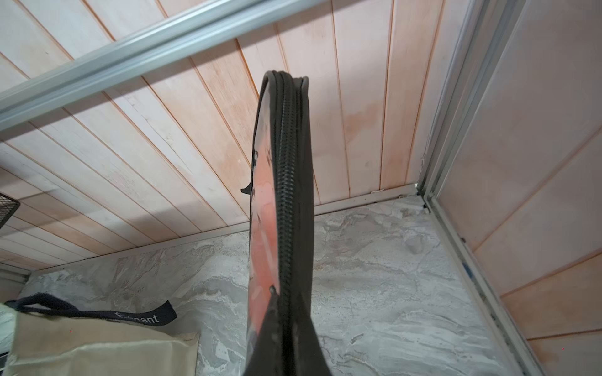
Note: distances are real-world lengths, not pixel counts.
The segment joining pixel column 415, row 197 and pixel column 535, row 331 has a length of 0.24m.
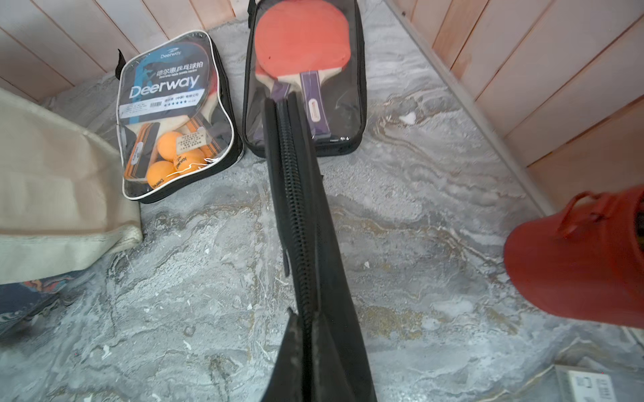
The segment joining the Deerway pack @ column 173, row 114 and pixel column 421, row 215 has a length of 0.37m.
